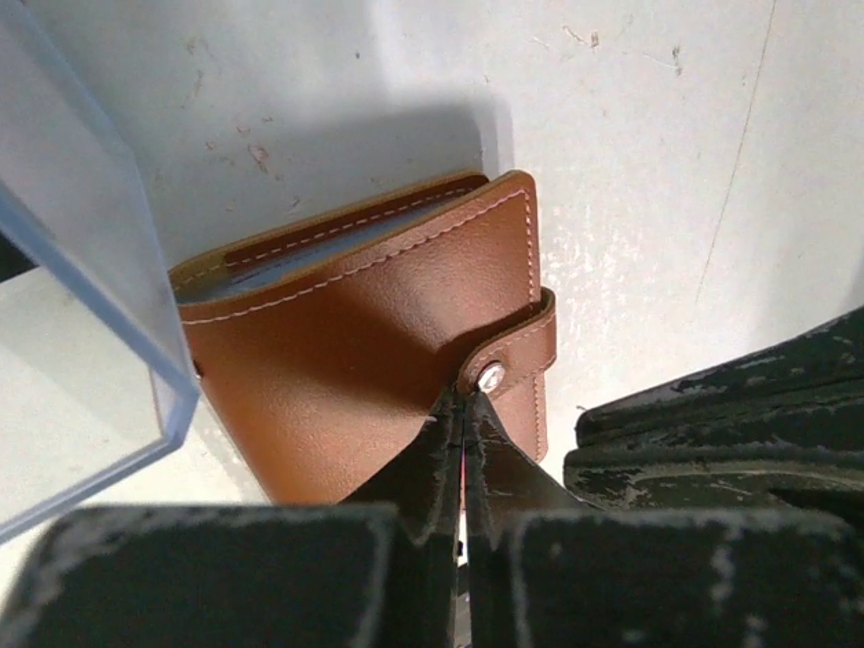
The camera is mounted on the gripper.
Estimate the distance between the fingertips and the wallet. approximately 1.6 inches
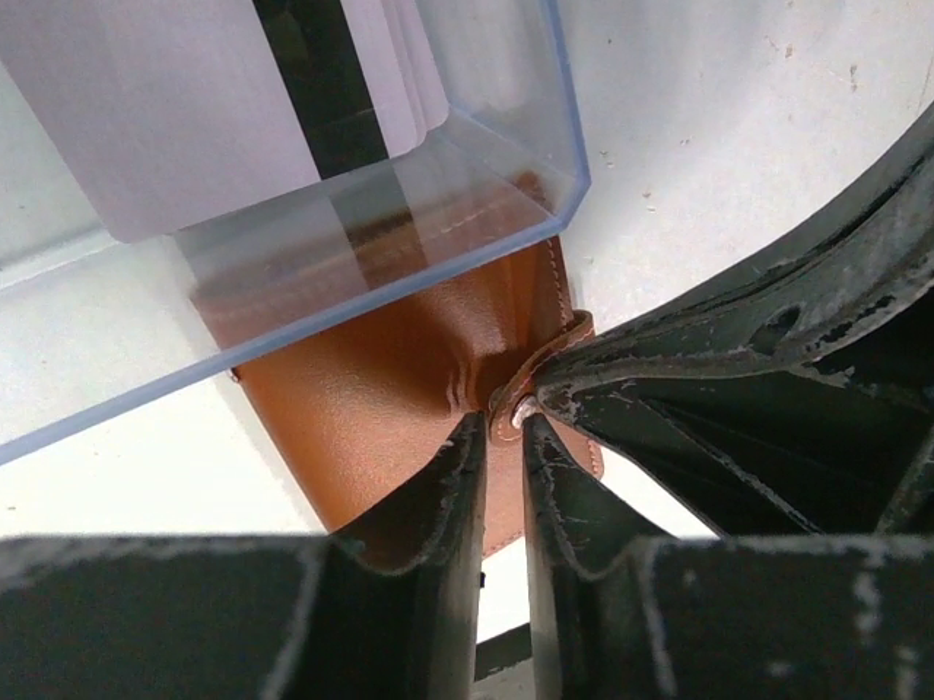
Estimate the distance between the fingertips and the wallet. approximately 1.3 inches
